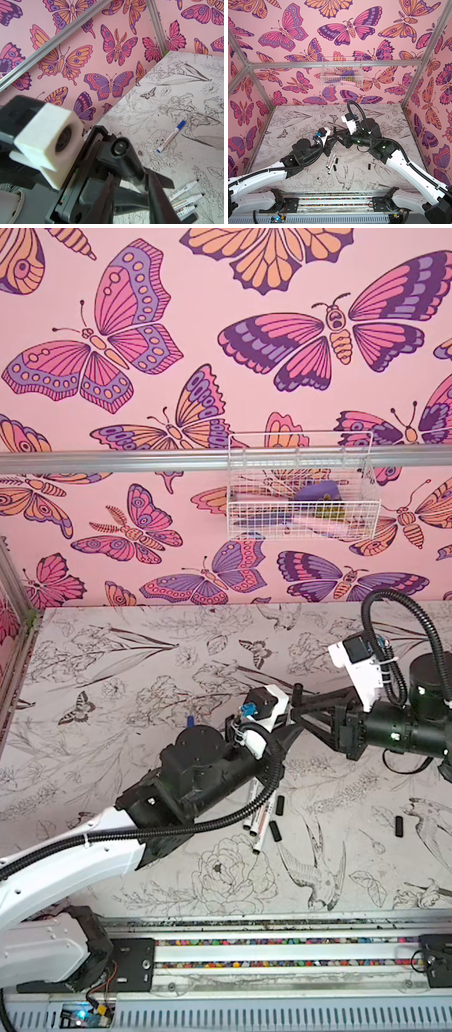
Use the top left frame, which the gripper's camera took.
The blue-capped pen near (x=170, y=136): nearer than 660 mm to the end effector's fingertips? Answer yes or no.
yes
